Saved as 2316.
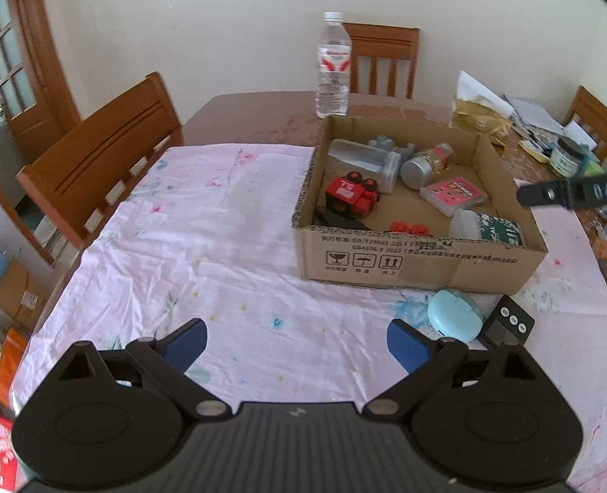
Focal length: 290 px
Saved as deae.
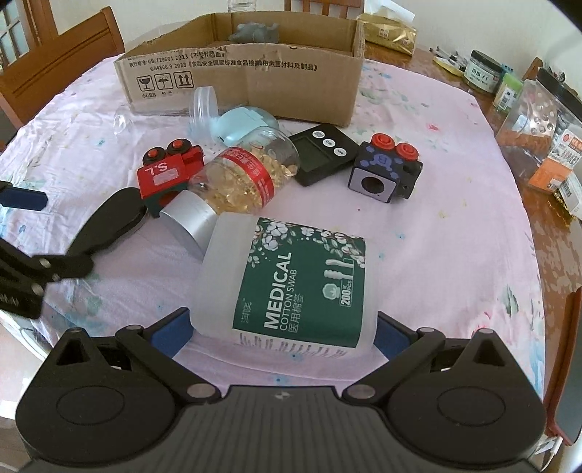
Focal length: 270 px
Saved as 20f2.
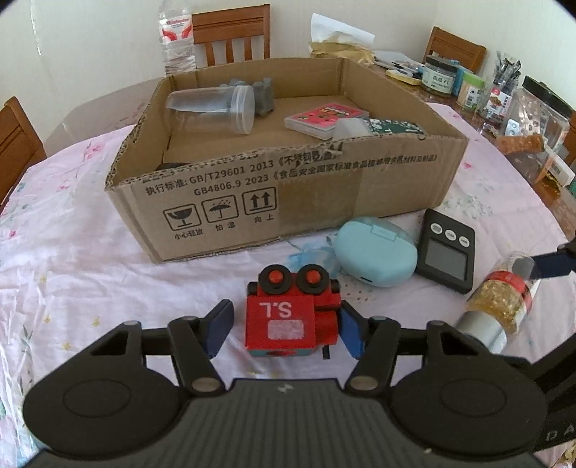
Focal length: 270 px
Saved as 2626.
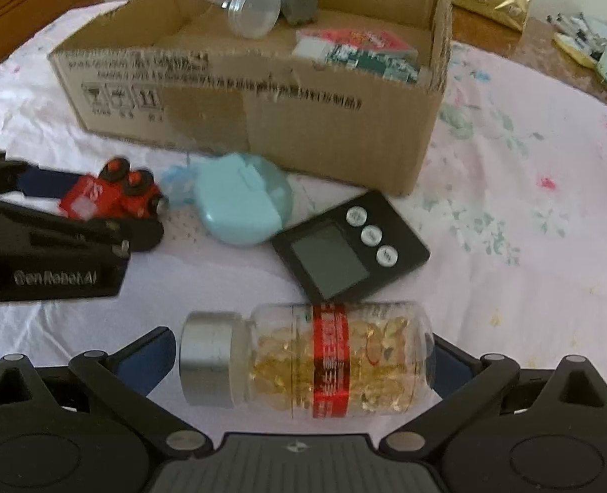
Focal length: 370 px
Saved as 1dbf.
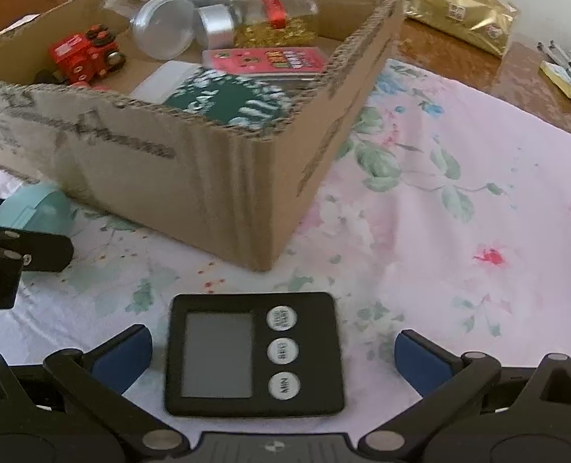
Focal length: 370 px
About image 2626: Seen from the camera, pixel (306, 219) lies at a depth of 20.4 centimeters.
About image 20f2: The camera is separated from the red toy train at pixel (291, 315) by 12.9 centimeters.
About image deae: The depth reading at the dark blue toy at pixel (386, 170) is 17.5 centimeters.
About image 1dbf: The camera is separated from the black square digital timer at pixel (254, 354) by 13.7 centimeters.
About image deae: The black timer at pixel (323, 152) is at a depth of 20.8 centimeters.
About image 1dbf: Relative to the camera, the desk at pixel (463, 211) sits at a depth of 19.8 centimeters.
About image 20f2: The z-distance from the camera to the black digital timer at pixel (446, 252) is 18.0 centimeters.
